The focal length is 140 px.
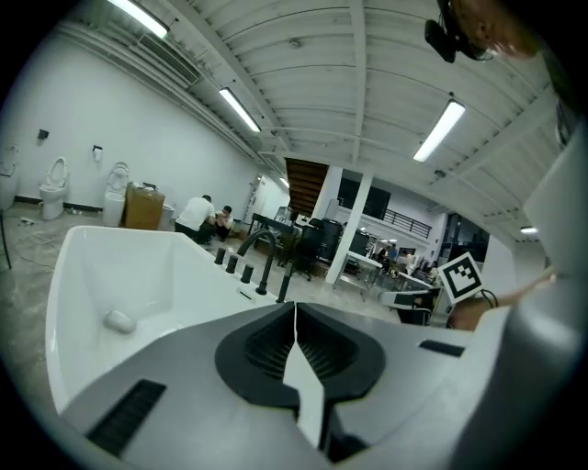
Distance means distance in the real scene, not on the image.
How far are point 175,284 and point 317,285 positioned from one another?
7.589ft

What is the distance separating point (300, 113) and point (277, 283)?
313.8 centimetres

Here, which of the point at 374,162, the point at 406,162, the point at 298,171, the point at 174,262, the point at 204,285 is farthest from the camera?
the point at 298,171

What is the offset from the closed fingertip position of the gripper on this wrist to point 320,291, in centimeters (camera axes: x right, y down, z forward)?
(46.9, 97.8, 227.0)

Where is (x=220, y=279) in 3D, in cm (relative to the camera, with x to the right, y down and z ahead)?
(-37.4, 22.9, 63.9)

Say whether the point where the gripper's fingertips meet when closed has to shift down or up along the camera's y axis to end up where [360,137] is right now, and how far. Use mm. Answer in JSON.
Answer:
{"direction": "up", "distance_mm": 1740}

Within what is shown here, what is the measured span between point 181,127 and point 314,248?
13.651 ft

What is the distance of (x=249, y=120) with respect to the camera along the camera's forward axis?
7.468 feet

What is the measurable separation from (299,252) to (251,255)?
3.408ft

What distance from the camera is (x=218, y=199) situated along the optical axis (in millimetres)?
3940

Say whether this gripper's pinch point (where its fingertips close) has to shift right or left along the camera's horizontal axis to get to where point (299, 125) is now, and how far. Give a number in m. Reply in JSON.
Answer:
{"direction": "right", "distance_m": 0.126}

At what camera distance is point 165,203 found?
251.6 cm

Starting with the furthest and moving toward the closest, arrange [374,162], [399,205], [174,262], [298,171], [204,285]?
[399,205]
[298,171]
[374,162]
[174,262]
[204,285]

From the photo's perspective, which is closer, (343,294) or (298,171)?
(343,294)

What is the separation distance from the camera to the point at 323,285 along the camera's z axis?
2.695 meters

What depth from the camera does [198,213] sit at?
194.2 cm

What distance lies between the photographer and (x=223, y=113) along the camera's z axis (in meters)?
2.606

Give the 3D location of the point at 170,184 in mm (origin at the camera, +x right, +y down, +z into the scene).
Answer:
(-2834, -1143, 2470)

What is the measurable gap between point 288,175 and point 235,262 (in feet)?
14.345

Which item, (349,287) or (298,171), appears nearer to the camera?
(349,287)

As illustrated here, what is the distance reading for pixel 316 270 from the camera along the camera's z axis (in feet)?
10.402

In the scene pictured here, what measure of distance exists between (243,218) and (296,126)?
3.787 metres

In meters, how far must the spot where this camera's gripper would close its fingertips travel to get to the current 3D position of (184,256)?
0.955

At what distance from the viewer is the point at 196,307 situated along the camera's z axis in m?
0.676

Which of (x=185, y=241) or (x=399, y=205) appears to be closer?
(x=185, y=241)

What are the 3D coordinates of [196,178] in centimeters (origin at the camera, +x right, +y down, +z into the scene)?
(-252.1, -145.2, 301.7)

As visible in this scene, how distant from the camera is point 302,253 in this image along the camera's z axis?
3.081m
